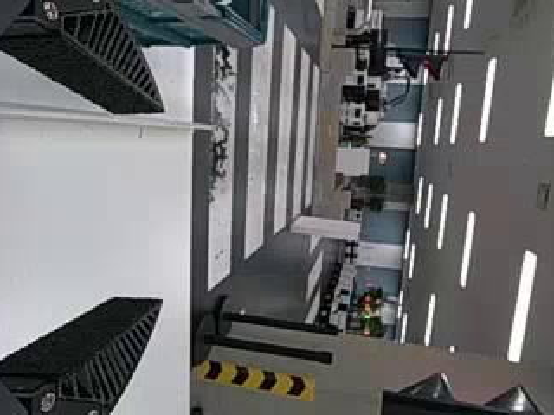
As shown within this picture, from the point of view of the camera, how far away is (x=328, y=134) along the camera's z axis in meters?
7.118

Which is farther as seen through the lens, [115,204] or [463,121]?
[463,121]

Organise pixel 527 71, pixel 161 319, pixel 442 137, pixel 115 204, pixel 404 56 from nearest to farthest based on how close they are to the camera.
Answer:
pixel 115 204 → pixel 161 319 → pixel 527 71 → pixel 404 56 → pixel 442 137

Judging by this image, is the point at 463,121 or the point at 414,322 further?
the point at 414,322

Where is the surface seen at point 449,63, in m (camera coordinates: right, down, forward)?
(4.345, -3.651, 9.203)

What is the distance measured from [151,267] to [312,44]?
537.5 cm

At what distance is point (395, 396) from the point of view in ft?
5.194

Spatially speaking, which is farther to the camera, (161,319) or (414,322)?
(414,322)

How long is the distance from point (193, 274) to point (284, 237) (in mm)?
2476

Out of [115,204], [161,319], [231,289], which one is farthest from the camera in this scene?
[231,289]

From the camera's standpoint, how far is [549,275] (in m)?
3.246

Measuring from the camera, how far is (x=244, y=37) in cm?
39.8

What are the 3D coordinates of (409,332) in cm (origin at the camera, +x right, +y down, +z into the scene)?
(391.3, 371.1, 1088.9)

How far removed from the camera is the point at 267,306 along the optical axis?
4259 mm

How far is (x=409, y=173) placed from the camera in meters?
13.602

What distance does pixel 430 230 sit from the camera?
9646mm

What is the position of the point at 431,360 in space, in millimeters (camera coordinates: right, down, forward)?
(1141, 1130, 2703)

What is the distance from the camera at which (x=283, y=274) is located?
16.063 ft

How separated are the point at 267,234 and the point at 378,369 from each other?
179.1 cm

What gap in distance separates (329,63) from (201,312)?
5.044 meters

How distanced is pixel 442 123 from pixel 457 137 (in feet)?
6.358

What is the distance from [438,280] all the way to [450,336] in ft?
5.755

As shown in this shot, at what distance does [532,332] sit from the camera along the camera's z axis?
11.427 ft
